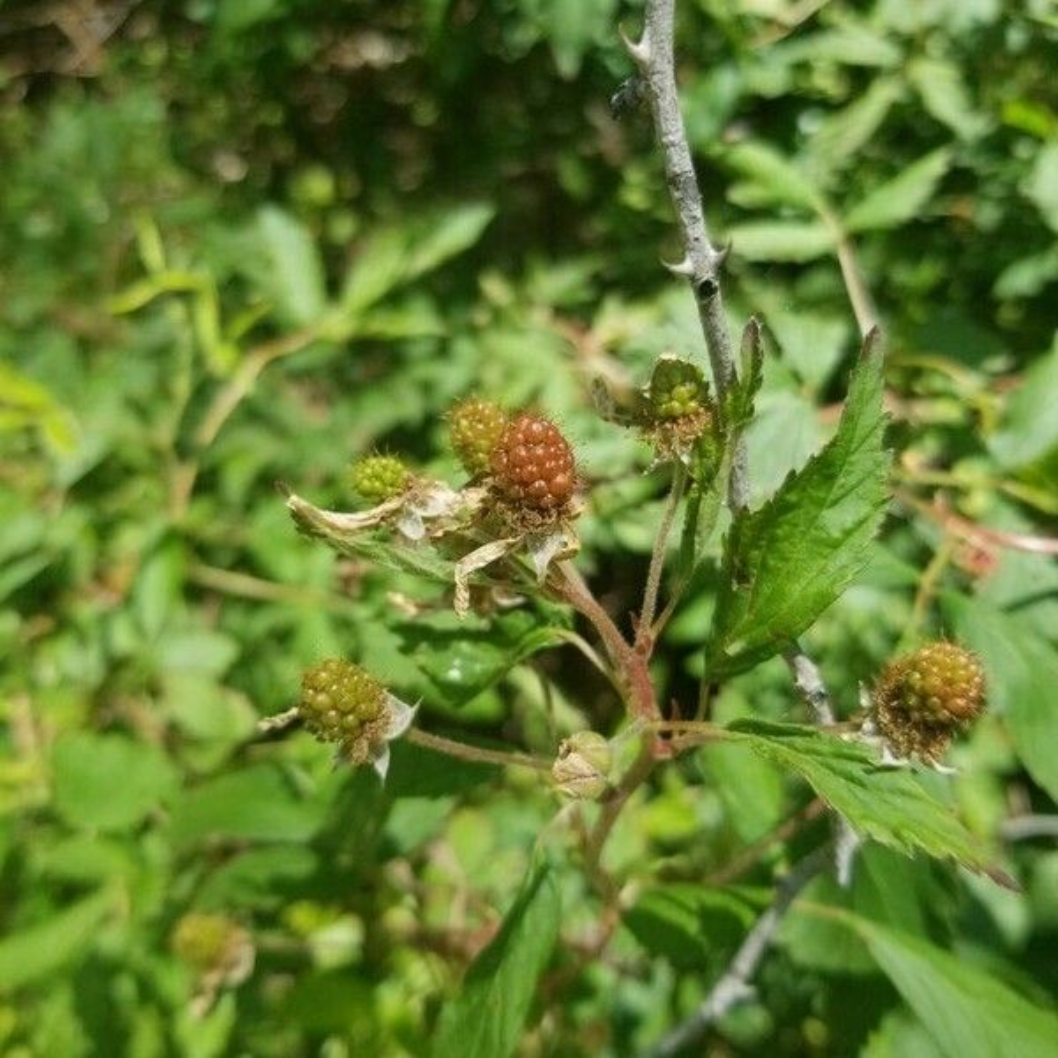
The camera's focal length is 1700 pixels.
**Question:** dist the cluster of berries at pixel (492, 462) to the dried sepal at pixel (394, 514)?
**Answer:** 1.2cm.

**Question:** How wide is the dried sepal at pixel (394, 514) where the fingers would close on it?
**Answer:** 0.4cm.

**Question:** For a two-finger grasp, how wide is the unripe blackberry at pixel (928, 699)?
**Answer:** 1.2cm.

**Question:** Tell me how far into the scene the cluster of berries at pixel (492, 462) sits, measured from the camera.
**Answer:** 16.6cm.

